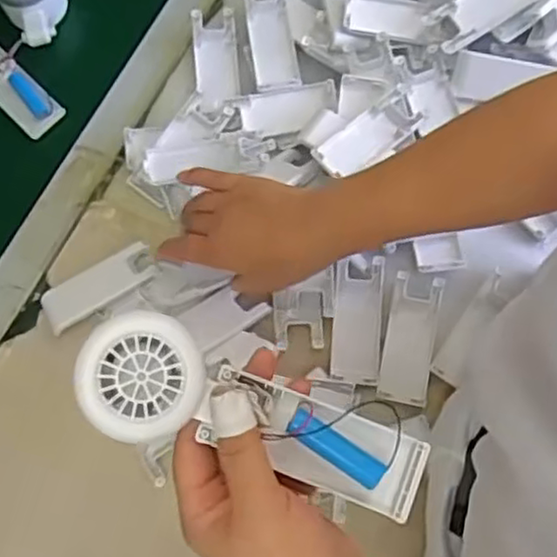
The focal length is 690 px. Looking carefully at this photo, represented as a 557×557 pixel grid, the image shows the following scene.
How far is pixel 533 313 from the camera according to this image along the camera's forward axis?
0.342 meters

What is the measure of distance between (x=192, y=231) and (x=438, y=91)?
0.250 m

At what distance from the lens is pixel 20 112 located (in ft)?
2.033

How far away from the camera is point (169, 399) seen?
29.8 centimetres

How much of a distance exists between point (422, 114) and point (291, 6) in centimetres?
15.6

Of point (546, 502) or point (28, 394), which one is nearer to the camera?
point (546, 502)

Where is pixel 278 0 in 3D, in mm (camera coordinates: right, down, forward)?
(-1, -249, 613)

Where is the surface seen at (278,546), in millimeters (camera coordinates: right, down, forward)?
(0, 111, 289)

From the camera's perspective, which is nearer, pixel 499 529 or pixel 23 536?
pixel 499 529

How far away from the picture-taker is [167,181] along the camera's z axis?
1.840 ft

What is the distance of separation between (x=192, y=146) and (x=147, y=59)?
0.114 metres

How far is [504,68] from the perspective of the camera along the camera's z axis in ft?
1.933

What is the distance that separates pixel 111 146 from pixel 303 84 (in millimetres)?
179

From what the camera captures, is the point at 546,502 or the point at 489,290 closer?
the point at 546,502

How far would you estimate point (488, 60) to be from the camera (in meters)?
0.586

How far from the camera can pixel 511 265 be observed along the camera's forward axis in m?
0.587

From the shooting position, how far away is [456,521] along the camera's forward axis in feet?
1.393

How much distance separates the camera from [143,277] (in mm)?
564

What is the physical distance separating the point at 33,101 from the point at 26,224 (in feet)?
0.385

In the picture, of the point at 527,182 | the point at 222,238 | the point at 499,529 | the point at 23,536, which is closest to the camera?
the point at 499,529

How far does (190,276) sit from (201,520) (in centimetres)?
25.8

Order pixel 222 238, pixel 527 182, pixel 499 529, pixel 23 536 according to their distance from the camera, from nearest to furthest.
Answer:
pixel 499 529 < pixel 527 182 < pixel 222 238 < pixel 23 536

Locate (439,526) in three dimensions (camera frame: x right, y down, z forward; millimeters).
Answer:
(99, 153, 435)
